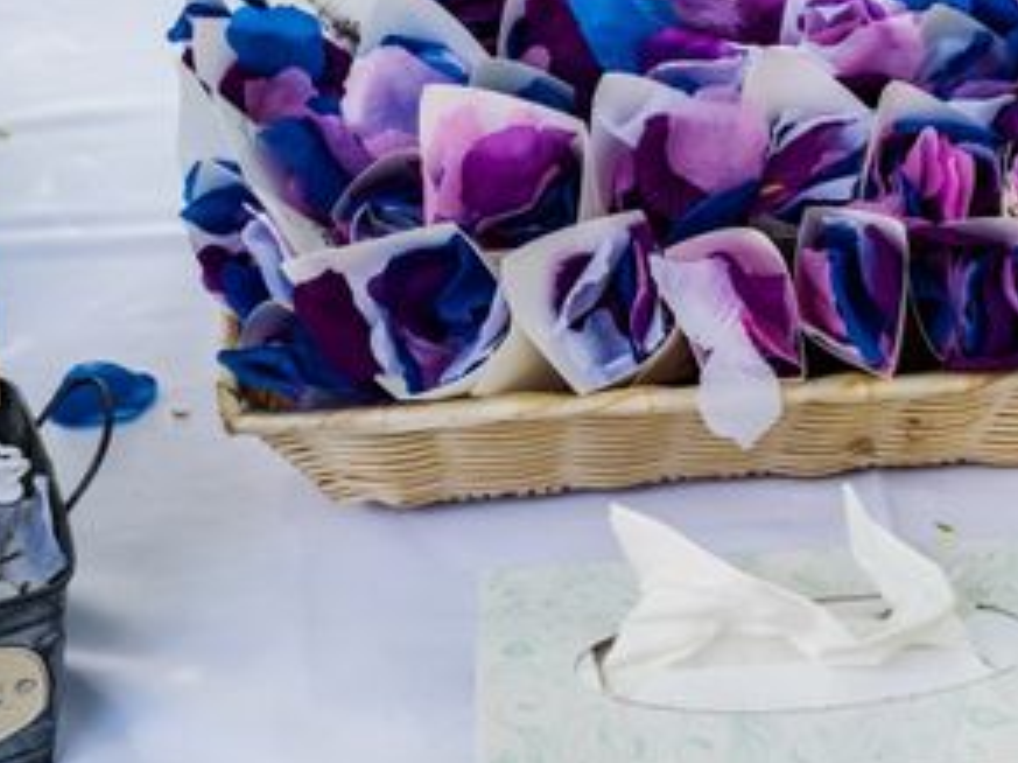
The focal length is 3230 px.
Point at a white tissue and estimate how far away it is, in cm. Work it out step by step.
Location: (778, 624)
Opposite edges: (620, 624), (967, 628)
Apparent size = √((967 - 620)² + (628 - 624)²) = 347 px
True size ≈ 11.1 cm
Distance = focal length × true size / apparent size = 3230 × 11.1 / 347 = 103.3 cm
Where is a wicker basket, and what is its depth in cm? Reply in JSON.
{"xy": [806, 425], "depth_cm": 116.3}
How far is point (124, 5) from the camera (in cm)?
152.2
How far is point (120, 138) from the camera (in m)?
1.42
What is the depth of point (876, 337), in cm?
111.7
